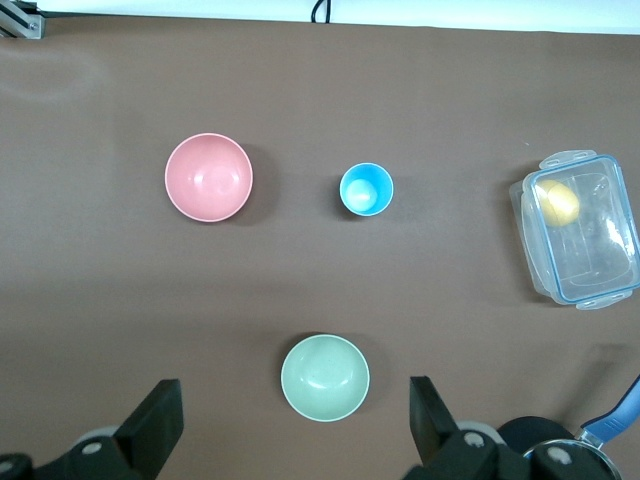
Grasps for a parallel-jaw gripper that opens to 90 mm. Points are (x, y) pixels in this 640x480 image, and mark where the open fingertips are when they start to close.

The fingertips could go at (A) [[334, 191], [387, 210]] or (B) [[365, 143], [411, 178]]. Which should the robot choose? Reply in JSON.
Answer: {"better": "A", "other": "misses"}

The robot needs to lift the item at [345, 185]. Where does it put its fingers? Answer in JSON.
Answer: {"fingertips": [[338, 180], [382, 214]]}

